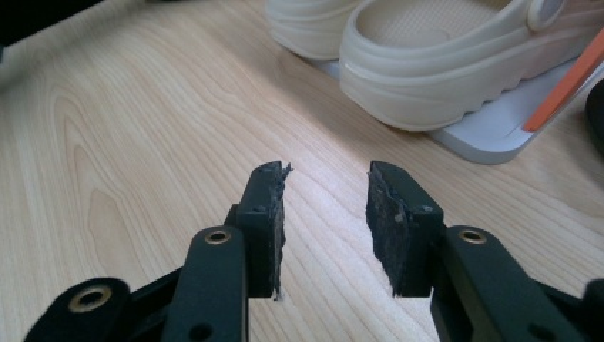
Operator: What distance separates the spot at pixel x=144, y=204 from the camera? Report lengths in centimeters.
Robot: The camera is 21.5 cm from the spot at pixel x=144, y=204.
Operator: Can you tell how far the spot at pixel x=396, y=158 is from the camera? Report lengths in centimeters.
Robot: Estimated at 20.0 cm.
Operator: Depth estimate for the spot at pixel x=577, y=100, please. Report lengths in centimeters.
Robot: Roughly 20.1 cm from the viewpoint.
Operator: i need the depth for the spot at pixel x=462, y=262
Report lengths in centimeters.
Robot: Somewhere near 6.2 cm.
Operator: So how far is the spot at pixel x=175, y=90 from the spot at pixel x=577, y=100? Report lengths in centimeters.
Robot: I get 30.8 cm.
